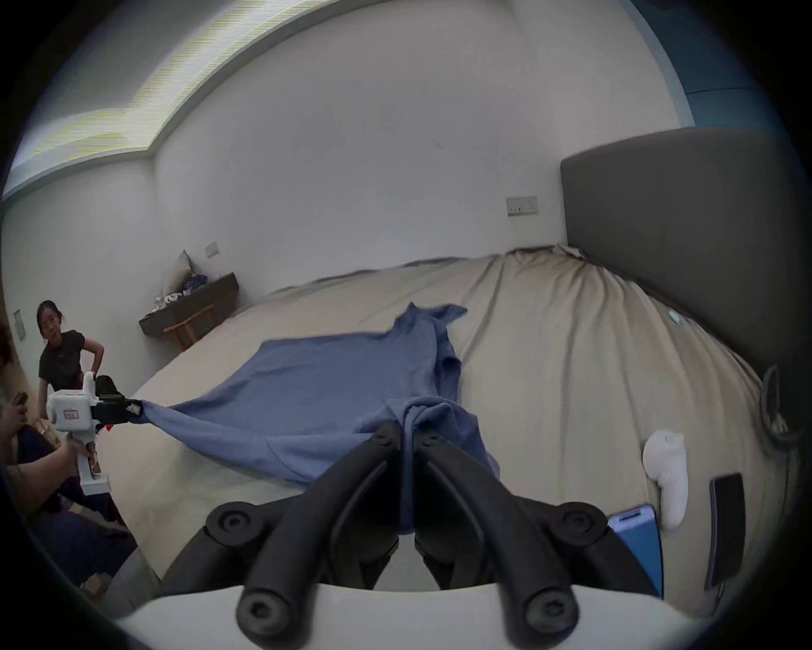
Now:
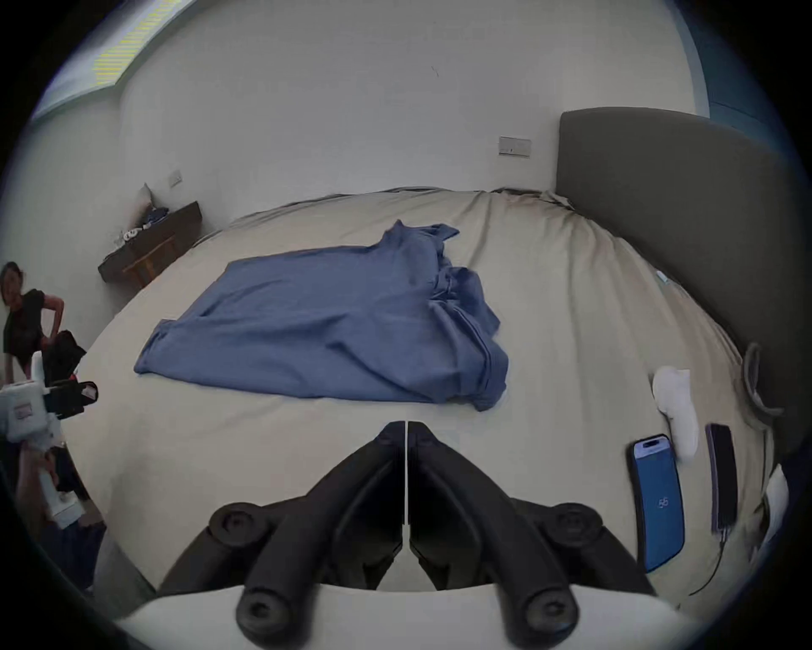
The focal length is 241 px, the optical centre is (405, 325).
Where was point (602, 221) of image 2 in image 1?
[613, 267]
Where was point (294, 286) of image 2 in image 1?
[318, 371]
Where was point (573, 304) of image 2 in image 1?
[568, 376]
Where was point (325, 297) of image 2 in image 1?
[342, 384]
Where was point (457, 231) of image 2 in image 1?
[465, 310]
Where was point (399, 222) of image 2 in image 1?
[411, 305]
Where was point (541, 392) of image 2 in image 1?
[518, 472]
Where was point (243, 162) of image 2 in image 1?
[274, 240]
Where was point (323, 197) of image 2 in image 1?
[350, 273]
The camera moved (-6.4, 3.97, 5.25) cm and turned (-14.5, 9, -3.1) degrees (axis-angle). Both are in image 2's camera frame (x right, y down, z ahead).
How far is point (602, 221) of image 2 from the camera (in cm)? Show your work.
Same point in image 1: (613, 267)
Lens distortion: too large to triangulate
Depth ≈ 68.6 cm
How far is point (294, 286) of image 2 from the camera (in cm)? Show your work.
Same point in image 1: (318, 371)
Lens distortion: too large to triangulate
Depth ≈ 43.5 cm
